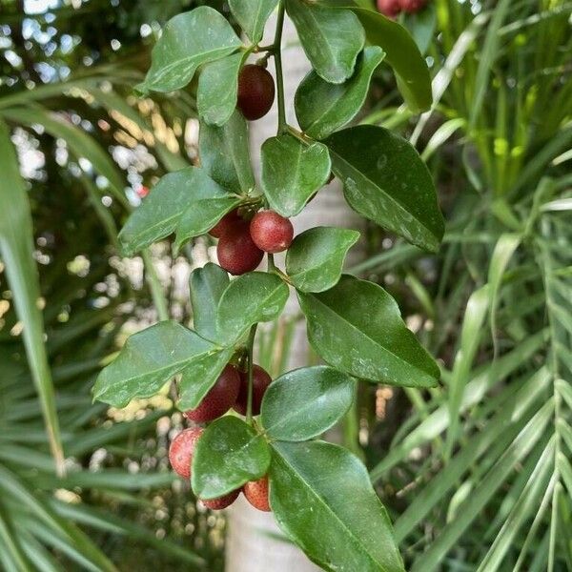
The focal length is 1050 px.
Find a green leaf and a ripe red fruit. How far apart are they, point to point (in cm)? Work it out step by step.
Green leaf: at (366, 335), depth ≈ 26.4 cm
Ripe red fruit: at (255, 91), depth ≈ 28.7 cm
Gap across the image ≈ 7.1 cm
Depth gap = 28.7 - 26.4 = 2.3 cm
Distance = √(gap across the image² + depth gap²) = √(7.1² + 2.3²) = 7.5 cm
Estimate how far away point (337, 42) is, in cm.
27.0
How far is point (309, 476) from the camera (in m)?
0.251
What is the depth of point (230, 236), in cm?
28.3
